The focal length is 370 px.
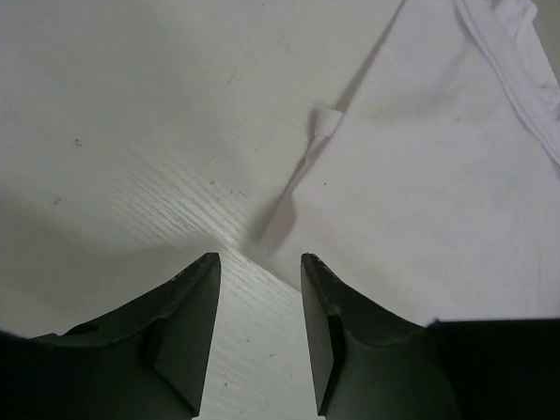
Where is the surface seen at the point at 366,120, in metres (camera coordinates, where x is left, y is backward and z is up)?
(-0.054, -0.230, 0.055)

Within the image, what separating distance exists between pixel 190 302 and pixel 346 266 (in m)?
0.136

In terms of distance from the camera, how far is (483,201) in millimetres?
308

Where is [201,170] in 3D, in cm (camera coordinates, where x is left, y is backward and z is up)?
(3.7, -17.1, 1.8)

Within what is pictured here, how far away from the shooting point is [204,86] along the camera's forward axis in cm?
17.1

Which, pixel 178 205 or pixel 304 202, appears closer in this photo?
pixel 178 205

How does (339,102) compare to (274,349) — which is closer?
(274,349)

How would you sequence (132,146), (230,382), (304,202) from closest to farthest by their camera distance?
1. (132,146)
2. (230,382)
3. (304,202)

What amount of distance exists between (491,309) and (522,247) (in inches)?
2.92

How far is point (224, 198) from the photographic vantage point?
17.7 centimetres

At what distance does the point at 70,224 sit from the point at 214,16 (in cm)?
11.4

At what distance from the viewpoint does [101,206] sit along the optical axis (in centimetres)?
14.7

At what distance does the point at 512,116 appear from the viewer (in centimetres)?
33.0

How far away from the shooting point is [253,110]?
0.185 meters

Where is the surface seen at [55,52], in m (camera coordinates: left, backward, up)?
(0.085, -0.137, 0.060)

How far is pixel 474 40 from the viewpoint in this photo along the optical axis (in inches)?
11.53

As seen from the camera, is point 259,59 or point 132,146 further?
point 259,59

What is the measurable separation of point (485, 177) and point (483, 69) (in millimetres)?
87

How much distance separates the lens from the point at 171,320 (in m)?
0.087

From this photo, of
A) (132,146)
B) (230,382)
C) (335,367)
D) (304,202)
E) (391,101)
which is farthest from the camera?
(391,101)

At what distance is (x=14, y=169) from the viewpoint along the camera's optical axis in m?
0.131

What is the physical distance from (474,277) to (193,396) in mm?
271

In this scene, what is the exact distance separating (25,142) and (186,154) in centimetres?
6.2
